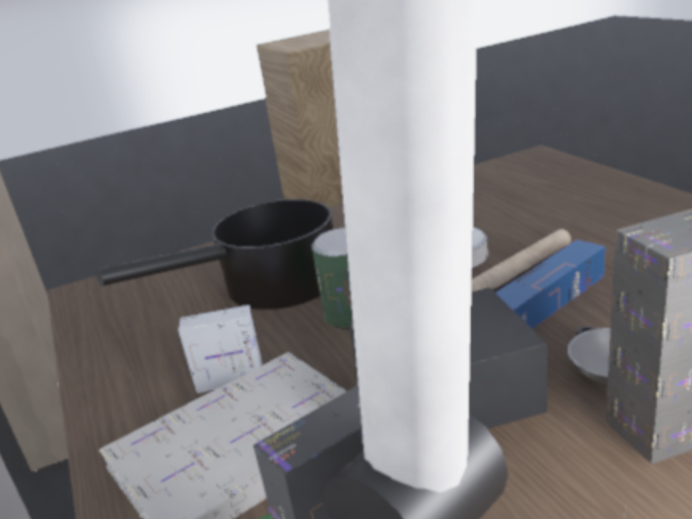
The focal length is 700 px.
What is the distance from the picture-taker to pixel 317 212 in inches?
40.71

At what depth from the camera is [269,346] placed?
86.5 centimetres

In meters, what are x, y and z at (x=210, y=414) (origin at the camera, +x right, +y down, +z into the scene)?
(-0.140, 0.161, 0.715)

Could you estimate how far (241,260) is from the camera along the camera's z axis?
0.924 metres

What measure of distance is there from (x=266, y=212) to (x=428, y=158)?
0.810 meters

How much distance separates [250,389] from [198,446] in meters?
0.096

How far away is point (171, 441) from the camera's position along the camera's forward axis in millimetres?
683

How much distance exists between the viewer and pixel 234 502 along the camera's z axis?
60.6cm

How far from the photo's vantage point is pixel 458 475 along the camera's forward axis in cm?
35.7

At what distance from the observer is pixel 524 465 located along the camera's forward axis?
2.039ft

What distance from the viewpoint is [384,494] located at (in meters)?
0.341

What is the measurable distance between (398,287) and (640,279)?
33.8cm

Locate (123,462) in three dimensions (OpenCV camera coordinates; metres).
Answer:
(-0.216, 0.196, 0.664)

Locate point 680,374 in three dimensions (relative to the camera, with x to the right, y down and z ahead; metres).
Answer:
(0.272, 0.094, 0.568)

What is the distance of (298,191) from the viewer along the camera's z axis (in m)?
2.009
